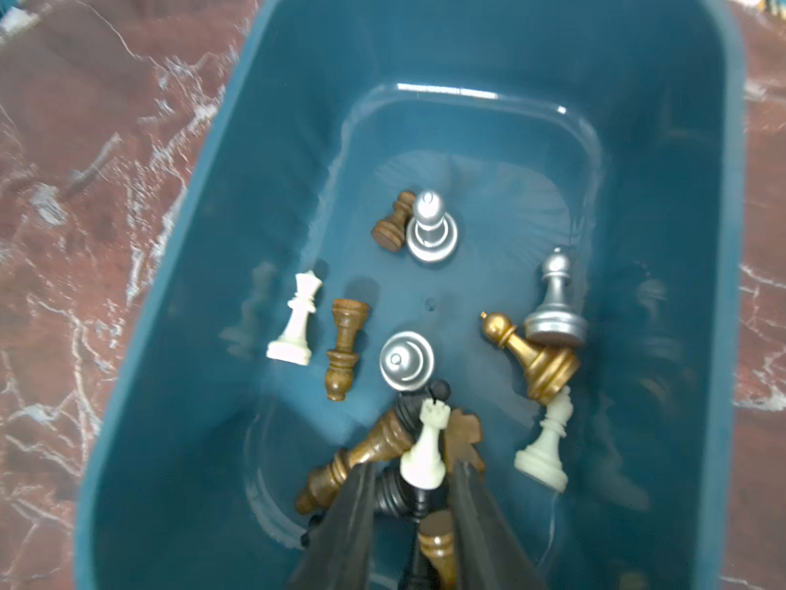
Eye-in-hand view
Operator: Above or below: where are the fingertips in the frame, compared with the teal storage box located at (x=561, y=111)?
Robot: Below.
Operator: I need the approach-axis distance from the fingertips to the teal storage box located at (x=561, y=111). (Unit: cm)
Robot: 12 cm.
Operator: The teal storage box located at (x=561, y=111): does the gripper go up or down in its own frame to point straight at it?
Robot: Up.
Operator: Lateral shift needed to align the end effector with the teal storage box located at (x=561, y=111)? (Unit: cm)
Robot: 7 cm right.
